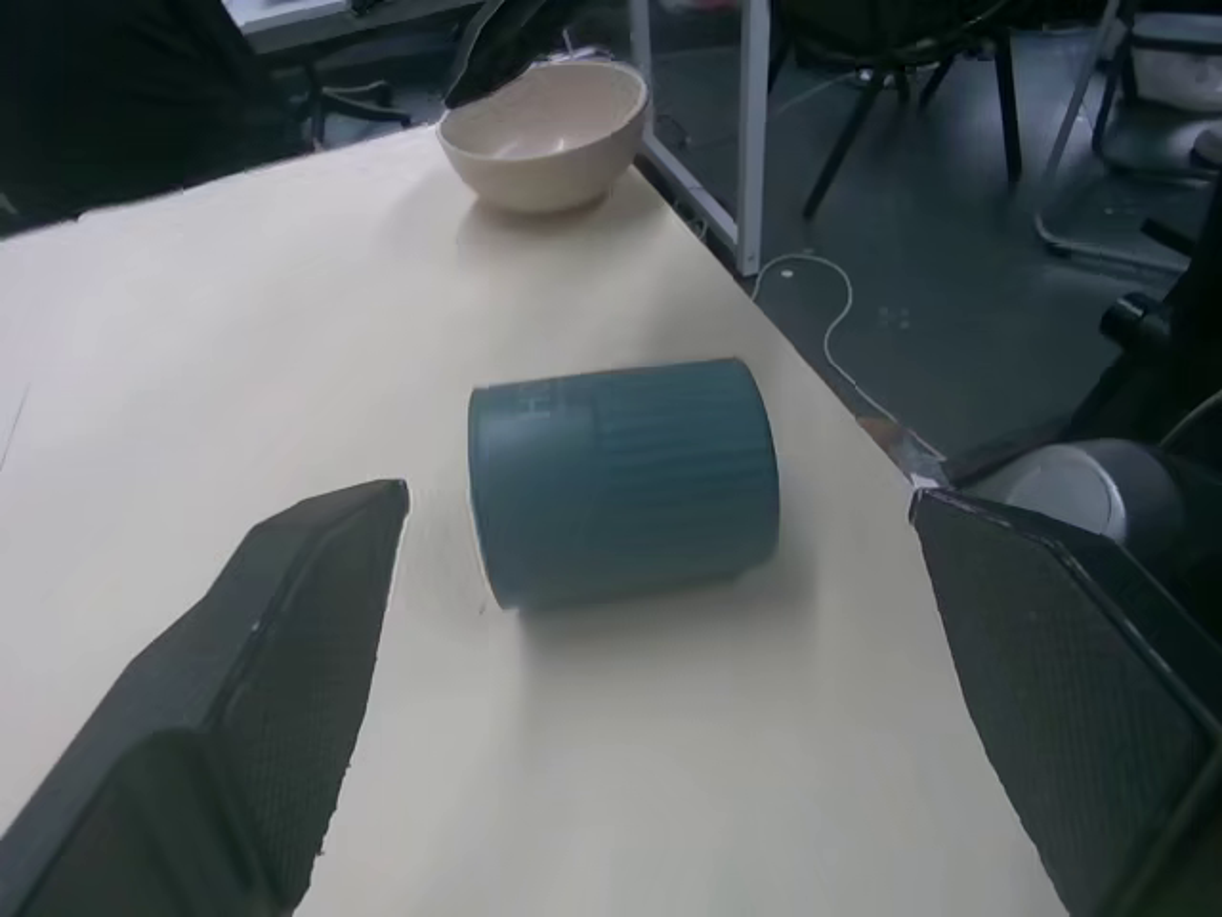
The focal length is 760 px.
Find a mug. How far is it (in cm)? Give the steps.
Location: (623, 480)
Edges: (472, 502), (776, 464)
Apparent size = √((776 − 472)² + (502 − 464)²) = 306 px
Real size ≈ 9.8 cm
Distance from the camera = focal length × real size / apparent size = 760 × 9.8 / 306 = 24.3 cm
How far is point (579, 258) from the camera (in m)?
0.457
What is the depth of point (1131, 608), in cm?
6.5
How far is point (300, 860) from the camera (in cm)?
6.8
